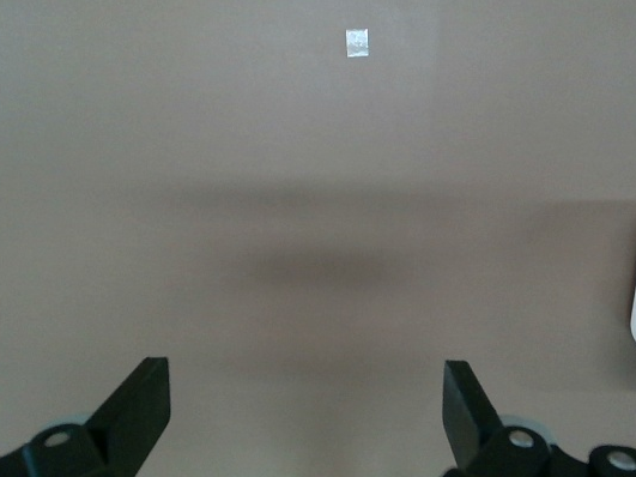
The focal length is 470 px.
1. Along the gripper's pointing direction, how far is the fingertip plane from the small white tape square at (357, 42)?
Around 37.0 centimetres forward.
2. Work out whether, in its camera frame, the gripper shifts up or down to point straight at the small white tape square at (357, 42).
The gripper should go up.
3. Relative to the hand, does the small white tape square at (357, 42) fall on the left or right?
Right for the small white tape square at (357, 42).
